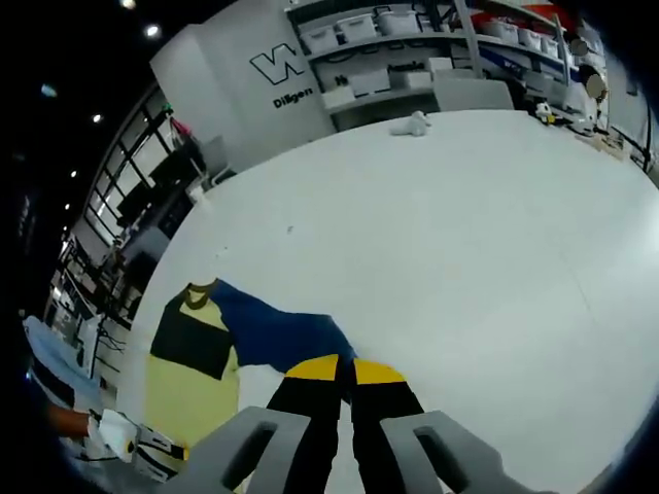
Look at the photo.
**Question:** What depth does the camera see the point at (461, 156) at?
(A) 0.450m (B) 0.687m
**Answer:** A

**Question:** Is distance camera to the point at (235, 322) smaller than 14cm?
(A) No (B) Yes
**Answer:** A

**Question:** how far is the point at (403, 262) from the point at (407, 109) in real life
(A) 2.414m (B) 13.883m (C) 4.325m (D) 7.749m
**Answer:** A

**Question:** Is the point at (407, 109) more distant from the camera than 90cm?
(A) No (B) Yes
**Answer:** B

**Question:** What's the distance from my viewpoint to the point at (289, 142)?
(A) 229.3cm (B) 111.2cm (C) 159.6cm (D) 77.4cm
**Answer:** A

